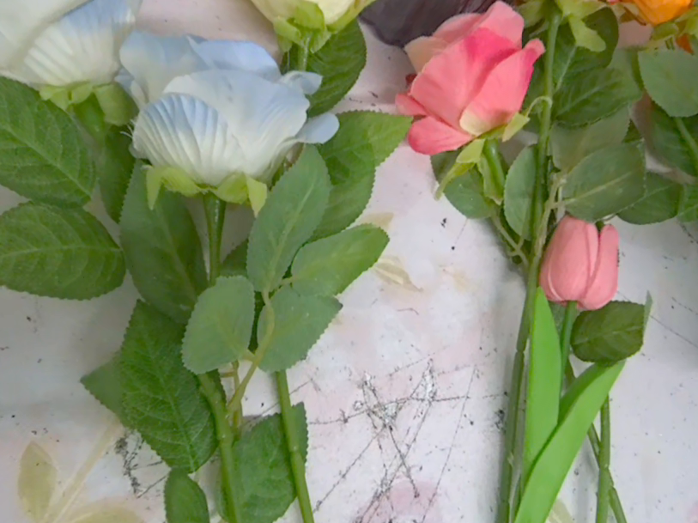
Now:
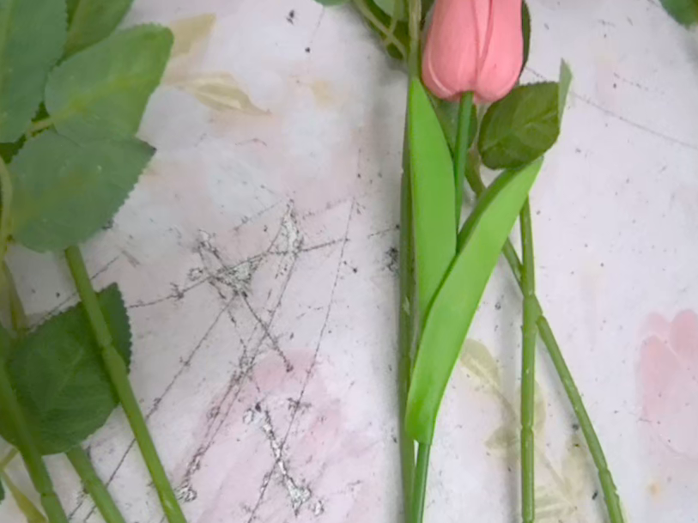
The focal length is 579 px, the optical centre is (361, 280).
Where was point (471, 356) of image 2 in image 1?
[555, 512]
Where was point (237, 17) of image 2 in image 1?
[407, 218]
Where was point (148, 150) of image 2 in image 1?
[337, 306]
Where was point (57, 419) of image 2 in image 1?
[255, 503]
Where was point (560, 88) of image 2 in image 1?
[644, 311]
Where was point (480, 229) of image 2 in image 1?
[576, 409]
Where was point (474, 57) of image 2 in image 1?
[585, 279]
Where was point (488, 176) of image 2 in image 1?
[578, 365]
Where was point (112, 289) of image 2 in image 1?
[299, 407]
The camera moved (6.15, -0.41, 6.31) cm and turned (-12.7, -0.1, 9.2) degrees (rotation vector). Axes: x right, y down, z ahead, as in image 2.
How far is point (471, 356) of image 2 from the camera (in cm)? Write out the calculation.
In image 1: (555, 512)
Lens distortion: small, but non-square pixels can throw off triangulation
Depth ≈ 24.0 cm
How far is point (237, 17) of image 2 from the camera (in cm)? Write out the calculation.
In image 1: (407, 218)
Lens distortion: small, but non-square pixels can throw off triangulation
Depth ≈ 22.1 cm
